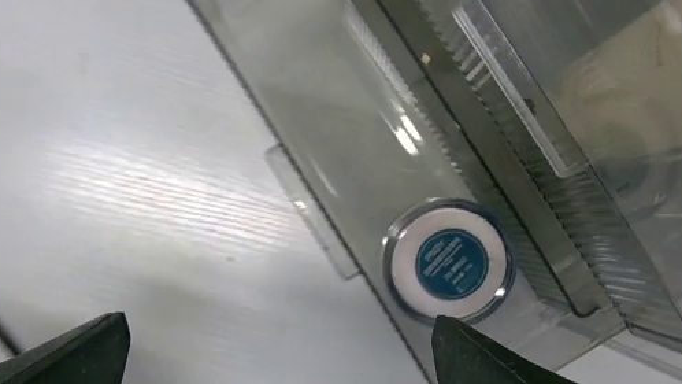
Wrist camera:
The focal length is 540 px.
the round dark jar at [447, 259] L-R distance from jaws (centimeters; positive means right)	+7.8
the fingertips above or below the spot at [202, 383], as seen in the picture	above
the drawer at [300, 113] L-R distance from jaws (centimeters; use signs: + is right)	+0.6
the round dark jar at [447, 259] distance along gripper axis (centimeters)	8.8
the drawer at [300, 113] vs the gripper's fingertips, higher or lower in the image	higher
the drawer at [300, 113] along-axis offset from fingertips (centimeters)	21.2
